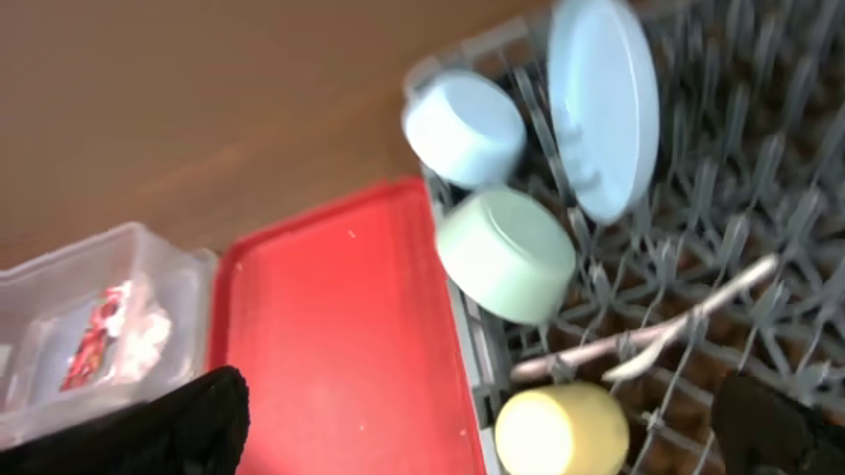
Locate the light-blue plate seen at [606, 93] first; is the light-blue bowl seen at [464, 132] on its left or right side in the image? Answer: Left
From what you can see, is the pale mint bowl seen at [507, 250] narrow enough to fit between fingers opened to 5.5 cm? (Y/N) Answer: N
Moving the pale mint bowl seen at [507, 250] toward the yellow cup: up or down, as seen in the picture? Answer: Down
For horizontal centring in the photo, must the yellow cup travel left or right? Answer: Left
